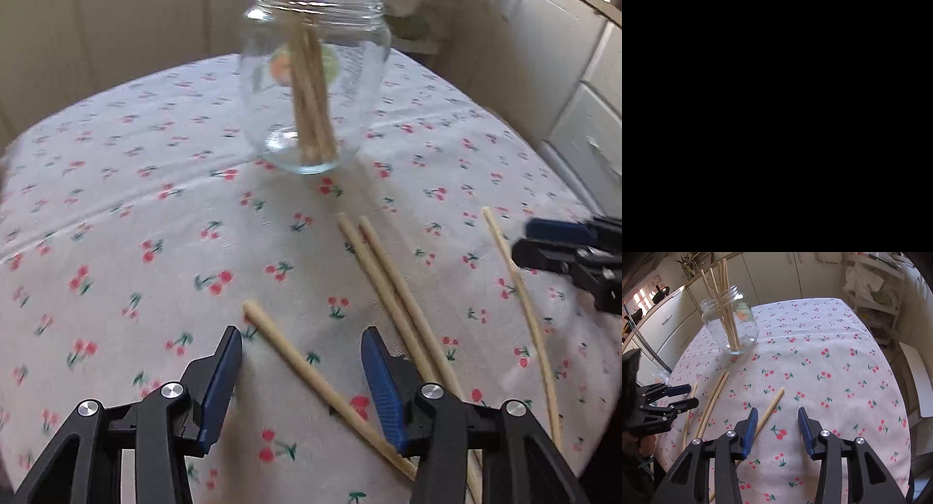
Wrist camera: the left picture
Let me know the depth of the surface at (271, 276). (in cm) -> The surface at (271, 276) is at a depth of 14.7 centimeters.
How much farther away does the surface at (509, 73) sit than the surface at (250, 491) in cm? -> With the surface at (250, 491) set to zero depth, the surface at (509, 73) sits at 52.6 centimeters.
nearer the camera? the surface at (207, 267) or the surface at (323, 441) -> Of the surface at (207, 267) and the surface at (323, 441), nearest the camera position is the surface at (323, 441).
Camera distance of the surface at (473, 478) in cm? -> The scene depth at the surface at (473, 478) is 9.4 centimeters.
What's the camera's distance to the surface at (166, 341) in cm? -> The picture puts the surface at (166, 341) at a depth of 12.0 centimeters.
